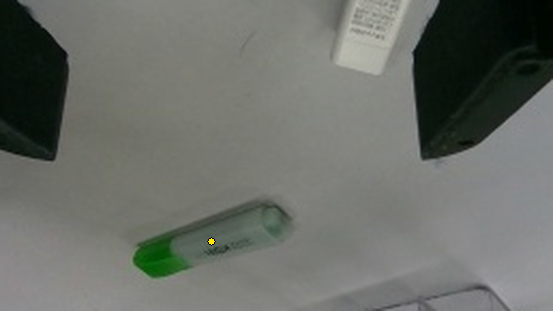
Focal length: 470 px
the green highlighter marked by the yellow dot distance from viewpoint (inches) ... 10.9
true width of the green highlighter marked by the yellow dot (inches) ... 0.9
